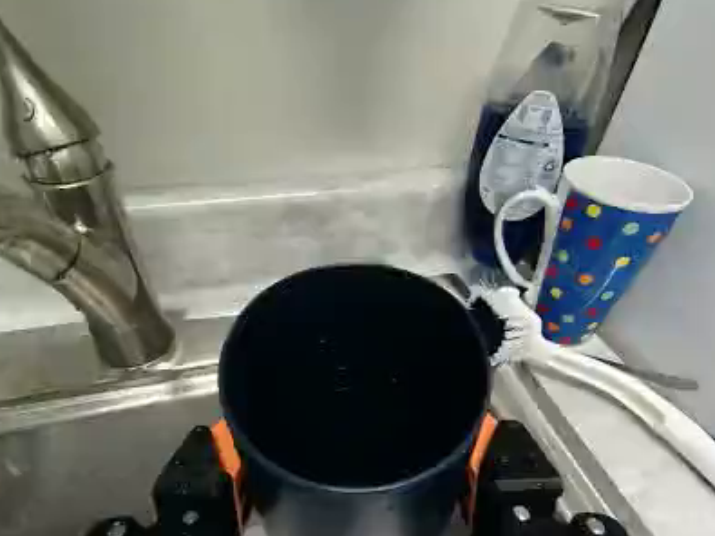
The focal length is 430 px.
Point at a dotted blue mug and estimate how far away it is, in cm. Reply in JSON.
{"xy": [614, 209], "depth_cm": 29.4}
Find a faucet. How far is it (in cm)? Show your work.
Position in the image: (51, 134)
Endpoints: (7, 144), (75, 102)
Size in the image = √((75 - 7)² + (144 - 102)²) = 80 px
Physical size ≈ 4.2 cm
Depth = focal length × physical size / size in the image = 430 × 4.2 / 80 = 22.6 cm
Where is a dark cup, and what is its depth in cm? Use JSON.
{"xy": [353, 372], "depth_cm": 16.4}
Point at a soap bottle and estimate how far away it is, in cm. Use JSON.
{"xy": [565, 44], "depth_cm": 31.8}
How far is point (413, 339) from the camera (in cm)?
14.9
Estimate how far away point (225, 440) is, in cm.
14.1
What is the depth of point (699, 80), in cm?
29.8
